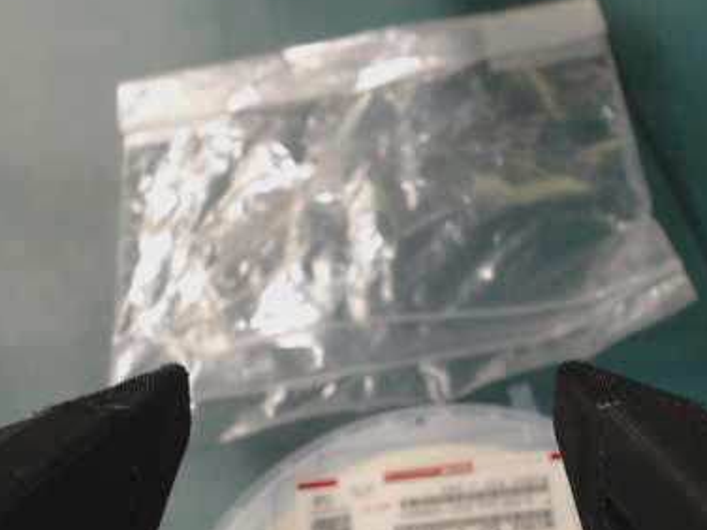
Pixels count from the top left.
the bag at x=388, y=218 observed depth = 50.0 centimeters
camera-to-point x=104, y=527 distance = 13.0 centimeters
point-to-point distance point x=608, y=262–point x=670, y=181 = 5.5 centimeters
